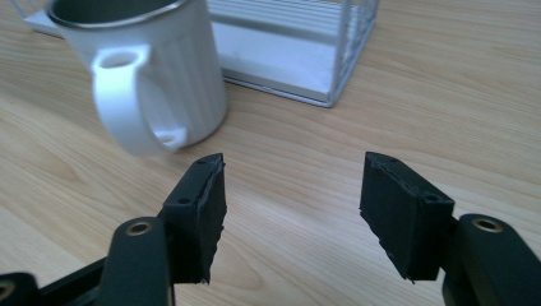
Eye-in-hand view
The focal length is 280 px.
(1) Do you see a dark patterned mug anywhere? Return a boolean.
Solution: False
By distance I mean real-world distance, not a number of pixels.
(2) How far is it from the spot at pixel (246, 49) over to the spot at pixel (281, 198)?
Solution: 15.9 cm
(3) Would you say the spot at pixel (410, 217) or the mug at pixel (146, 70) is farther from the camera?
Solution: The mug at pixel (146, 70)
